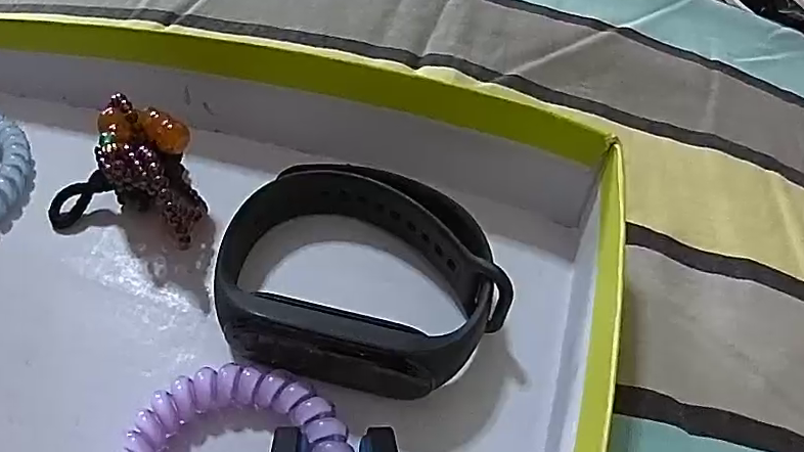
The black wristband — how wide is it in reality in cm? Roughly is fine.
7 centimetres.
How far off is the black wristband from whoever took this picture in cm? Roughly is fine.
13 centimetres.
